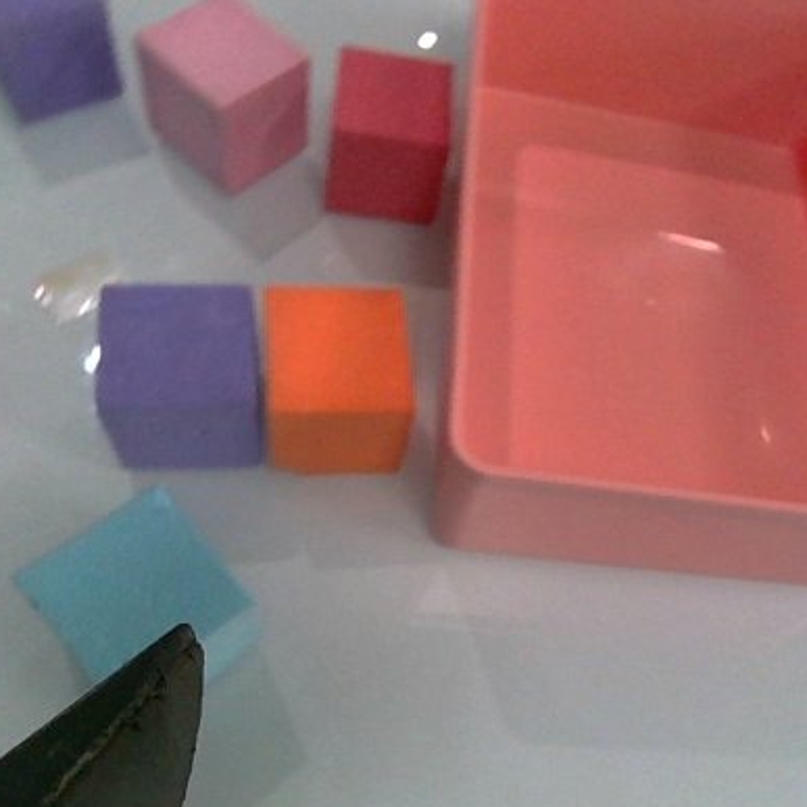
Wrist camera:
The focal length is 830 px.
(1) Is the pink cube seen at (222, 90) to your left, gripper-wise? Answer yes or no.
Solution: Yes
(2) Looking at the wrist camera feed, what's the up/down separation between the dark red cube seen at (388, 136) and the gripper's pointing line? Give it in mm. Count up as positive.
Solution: 13
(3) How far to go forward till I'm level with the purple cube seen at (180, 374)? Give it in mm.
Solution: 209
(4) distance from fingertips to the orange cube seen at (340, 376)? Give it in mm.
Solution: 241
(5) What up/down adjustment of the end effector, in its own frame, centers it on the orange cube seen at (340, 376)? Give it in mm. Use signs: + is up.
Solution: -59
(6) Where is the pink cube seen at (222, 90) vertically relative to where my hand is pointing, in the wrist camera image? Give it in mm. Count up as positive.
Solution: 33
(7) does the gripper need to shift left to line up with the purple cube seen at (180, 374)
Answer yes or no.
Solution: Yes
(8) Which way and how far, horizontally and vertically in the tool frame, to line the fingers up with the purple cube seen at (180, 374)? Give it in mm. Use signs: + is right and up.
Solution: (-118, -51)
